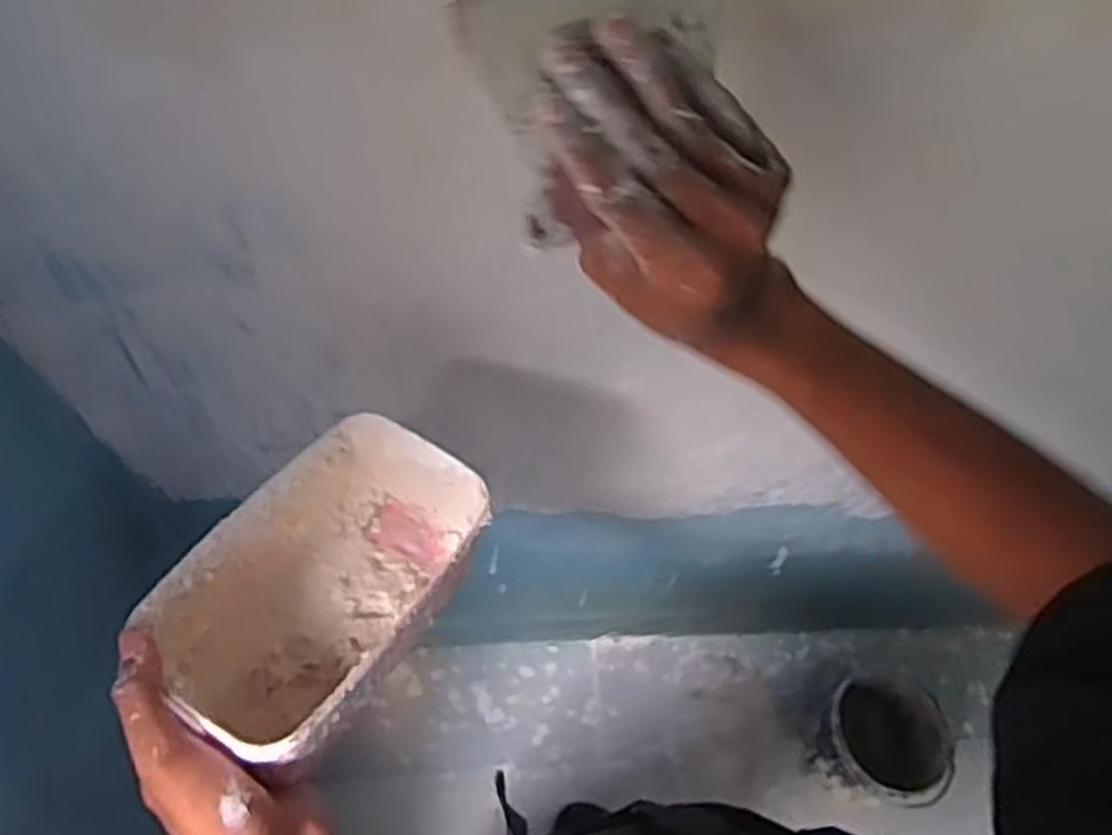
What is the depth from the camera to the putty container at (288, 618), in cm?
49.8
